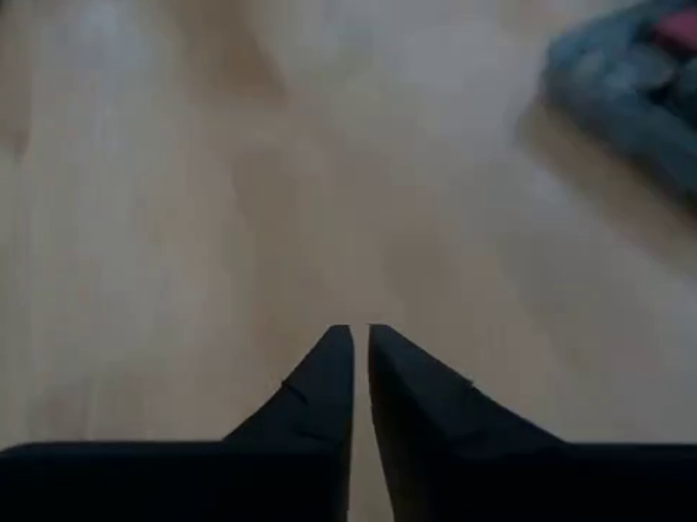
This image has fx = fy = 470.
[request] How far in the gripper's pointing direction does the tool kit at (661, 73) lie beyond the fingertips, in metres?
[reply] 0.135 m
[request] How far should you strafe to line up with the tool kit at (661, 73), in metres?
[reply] right: 0.147 m
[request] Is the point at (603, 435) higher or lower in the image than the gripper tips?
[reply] lower
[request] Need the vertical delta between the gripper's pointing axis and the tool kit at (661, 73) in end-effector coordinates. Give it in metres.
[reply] up: 0.063 m
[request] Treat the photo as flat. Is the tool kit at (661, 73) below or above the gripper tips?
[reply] above
